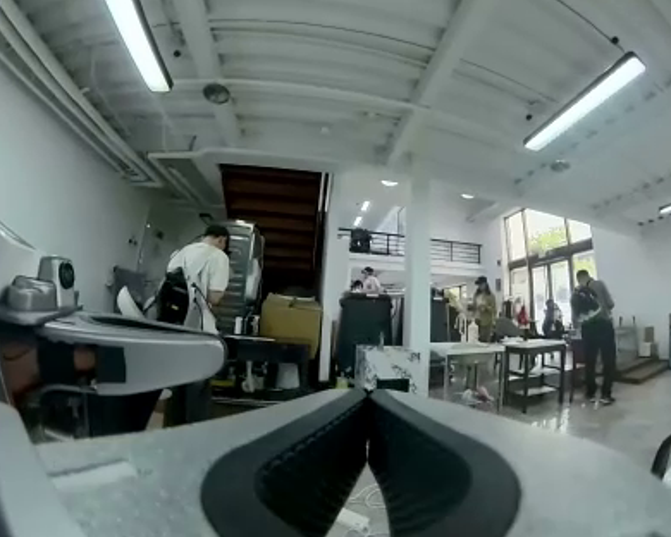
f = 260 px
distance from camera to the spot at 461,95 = 1.77 metres.
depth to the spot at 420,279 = 2.53 metres.
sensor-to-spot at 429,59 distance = 1.50 metres.
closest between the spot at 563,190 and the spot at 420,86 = The spot at 420,86.
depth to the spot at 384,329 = 2.74 metres.
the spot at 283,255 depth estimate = 4.01 metres.
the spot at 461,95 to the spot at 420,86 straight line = 0.42 metres.
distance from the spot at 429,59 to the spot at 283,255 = 3.20 metres.
